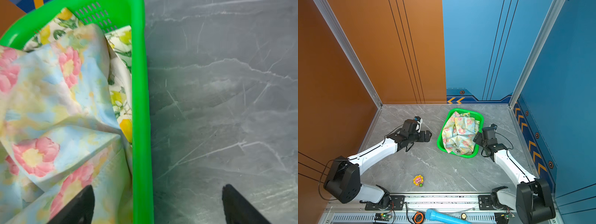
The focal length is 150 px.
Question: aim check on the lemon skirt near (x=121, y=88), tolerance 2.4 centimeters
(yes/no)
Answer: No

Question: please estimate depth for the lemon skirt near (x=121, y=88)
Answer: 17.2 centimeters

